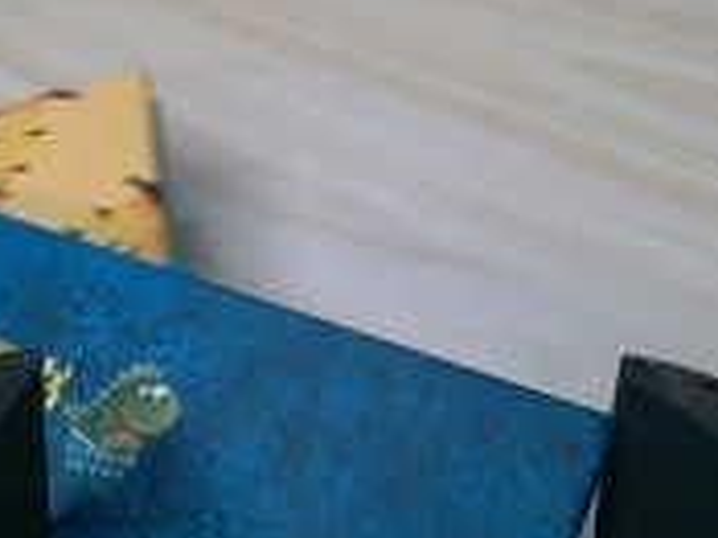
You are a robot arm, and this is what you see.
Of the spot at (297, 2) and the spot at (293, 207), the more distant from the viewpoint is the spot at (297, 2).
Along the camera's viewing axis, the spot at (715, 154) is 160 millimetres out.
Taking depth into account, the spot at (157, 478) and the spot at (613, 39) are 129 millimetres apart.
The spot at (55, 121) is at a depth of 145 millimetres.
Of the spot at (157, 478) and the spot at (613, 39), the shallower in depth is the spot at (157, 478).
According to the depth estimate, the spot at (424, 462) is 86 millimetres from the camera.
